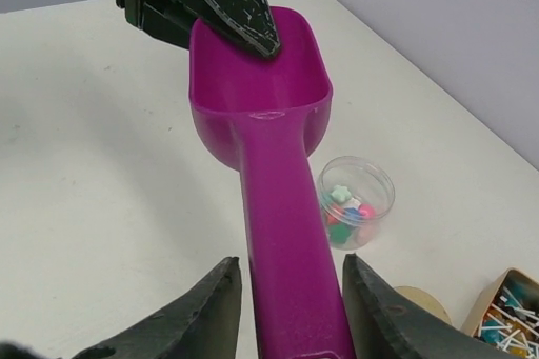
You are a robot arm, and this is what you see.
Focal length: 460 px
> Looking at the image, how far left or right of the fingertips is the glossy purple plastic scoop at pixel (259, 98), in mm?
Left: 16 mm.
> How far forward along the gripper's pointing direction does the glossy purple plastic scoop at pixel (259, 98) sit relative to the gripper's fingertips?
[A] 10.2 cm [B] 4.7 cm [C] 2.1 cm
A
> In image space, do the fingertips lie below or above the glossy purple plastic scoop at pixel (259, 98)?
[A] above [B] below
B
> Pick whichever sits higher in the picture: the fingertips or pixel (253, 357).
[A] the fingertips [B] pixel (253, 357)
A
